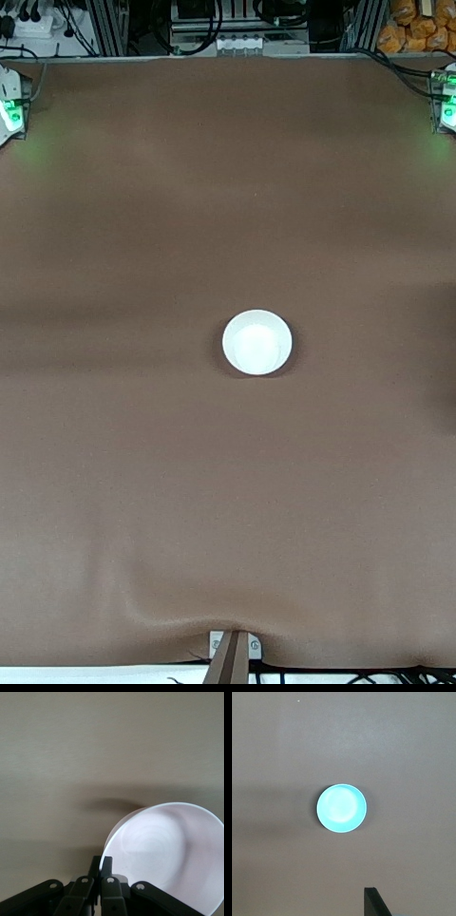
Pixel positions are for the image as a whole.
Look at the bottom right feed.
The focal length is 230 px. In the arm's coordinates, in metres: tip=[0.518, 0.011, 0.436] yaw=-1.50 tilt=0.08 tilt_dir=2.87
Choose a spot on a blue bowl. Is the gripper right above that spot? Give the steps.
Blue bowl: at (341, 808)
Where the gripper would land: (309, 797)
Offset right in the picture ≈ 0.079 m
Offset up in the picture ≈ -0.027 m
Picture right, in the arm's axes = (cos(yaw), sin(yaw)) = (cos(-1.50), sin(-1.50)) = (0.071, -0.997)
Picture up, in the arm's axes = (-sin(yaw), cos(yaw)) = (0.997, 0.071)
Move = offset right × picture right + offset up × picture up = 0.079 × (0.071, -0.997) + (-0.027) × (0.997, 0.071) = (-0.021, -0.081) m
New position = tip + move = (0.518, 0.011) + (-0.021, -0.081) = (0.497, -0.070) m
Length of the move = √((-0.021)² + (-0.081)²) = 0.084 m
Lined up (within 0.02 m)? 0.084 ≥ 0.02, so no
